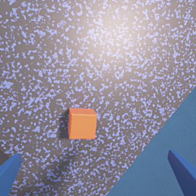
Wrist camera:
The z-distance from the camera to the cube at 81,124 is 0.204 m.
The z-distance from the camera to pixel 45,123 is 0.226 m.
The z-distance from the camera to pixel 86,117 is 0.204 m.
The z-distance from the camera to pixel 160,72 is 0.255 m.
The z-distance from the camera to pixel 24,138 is 0.223 m.
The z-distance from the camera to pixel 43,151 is 0.232 m.
